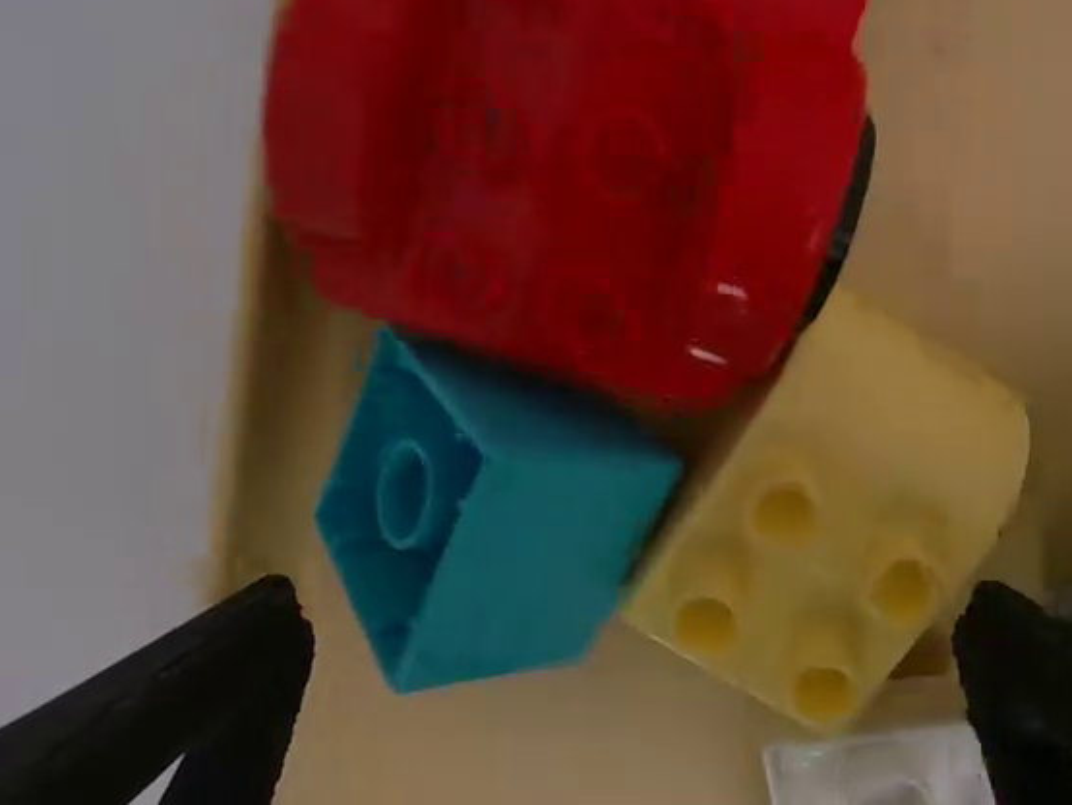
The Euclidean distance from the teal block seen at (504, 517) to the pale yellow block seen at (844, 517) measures 4.0cm.
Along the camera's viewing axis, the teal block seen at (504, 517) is 8.4cm out.
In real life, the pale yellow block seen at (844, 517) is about 5.1cm long.
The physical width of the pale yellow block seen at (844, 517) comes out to 3.4cm.
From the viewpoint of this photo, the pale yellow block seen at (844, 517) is 9.0cm away.
